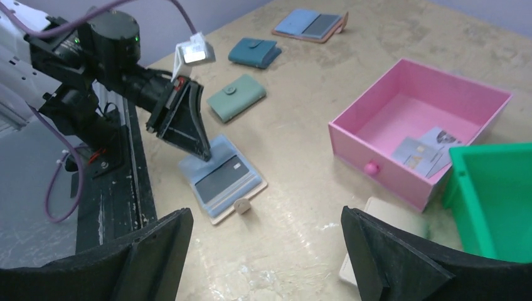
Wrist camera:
left/right shift for the green bin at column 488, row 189 = 27.5 cm to the right
distance from fingertips to the card holder at column 244, row 91 = 44.0 cm
